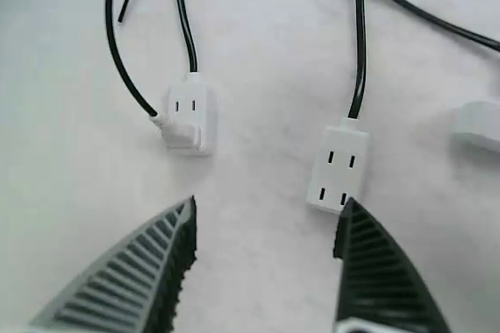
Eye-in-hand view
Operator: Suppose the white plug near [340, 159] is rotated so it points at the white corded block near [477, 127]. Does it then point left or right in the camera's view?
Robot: Right.
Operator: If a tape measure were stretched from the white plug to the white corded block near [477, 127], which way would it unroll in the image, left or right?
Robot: Right.
